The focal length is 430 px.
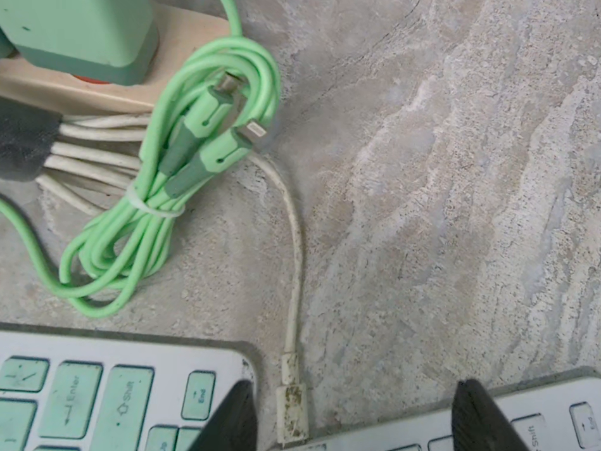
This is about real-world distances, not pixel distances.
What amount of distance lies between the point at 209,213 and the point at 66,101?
0.217 ft

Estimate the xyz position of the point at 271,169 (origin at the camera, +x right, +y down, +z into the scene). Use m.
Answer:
(-0.011, -0.023, 0.180)

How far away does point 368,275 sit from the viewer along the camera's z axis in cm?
18.6

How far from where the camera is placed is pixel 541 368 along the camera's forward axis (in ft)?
0.598

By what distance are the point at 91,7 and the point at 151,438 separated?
13.2 centimetres

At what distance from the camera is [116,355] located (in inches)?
6.59

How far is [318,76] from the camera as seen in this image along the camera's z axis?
0.210 m

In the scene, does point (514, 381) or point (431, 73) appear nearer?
point (514, 381)

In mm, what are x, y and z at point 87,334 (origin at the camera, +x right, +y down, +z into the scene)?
(-76, 35, 172)

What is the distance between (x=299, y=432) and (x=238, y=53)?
0.125 m

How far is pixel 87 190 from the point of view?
0.610 ft

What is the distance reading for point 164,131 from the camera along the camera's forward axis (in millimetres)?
141

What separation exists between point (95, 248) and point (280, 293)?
0.068 m

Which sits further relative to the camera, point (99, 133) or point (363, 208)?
point (363, 208)

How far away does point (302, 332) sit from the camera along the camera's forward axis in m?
0.178

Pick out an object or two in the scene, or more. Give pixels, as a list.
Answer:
- white cable (297, 246)

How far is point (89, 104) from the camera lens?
0.550 feet

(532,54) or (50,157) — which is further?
(532,54)
